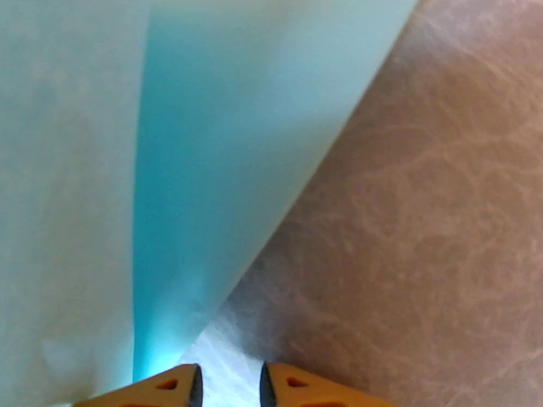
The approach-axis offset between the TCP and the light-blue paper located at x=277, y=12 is 2.3 cm.
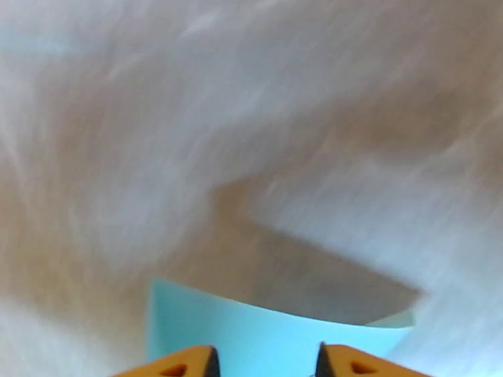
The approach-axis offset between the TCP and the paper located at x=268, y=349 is 4.6 cm.
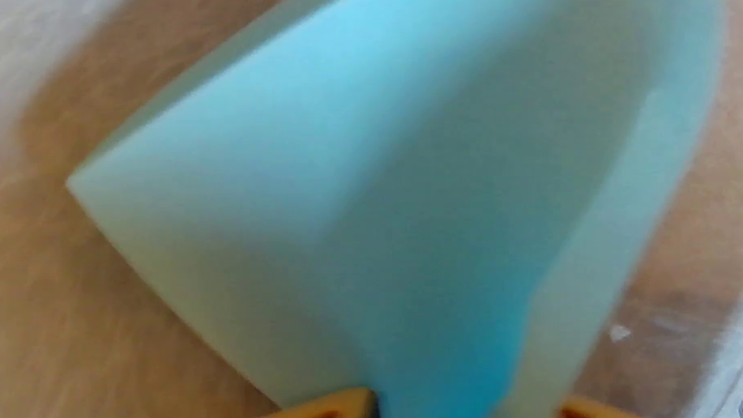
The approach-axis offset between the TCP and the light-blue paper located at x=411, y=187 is 1.4 cm.
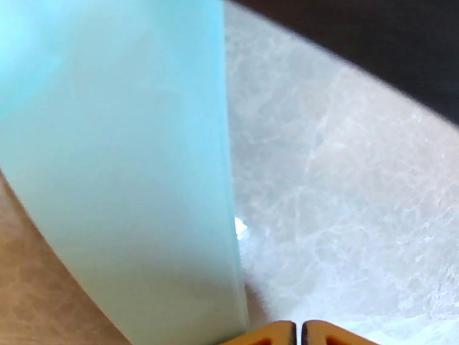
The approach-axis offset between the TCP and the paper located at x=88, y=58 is 0.5 cm.
